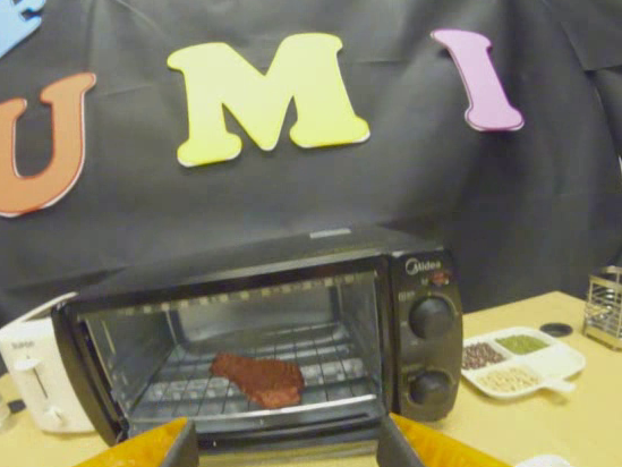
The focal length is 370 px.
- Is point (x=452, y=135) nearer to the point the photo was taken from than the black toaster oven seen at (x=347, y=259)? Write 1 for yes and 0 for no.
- 0
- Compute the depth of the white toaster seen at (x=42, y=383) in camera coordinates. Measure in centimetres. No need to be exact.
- 29 cm
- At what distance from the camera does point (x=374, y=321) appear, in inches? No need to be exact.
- 12 in
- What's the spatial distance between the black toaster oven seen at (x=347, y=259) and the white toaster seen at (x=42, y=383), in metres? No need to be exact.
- 0.37 m
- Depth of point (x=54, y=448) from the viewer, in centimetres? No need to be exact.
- 27 cm
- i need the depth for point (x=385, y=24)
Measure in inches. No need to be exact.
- 27 in
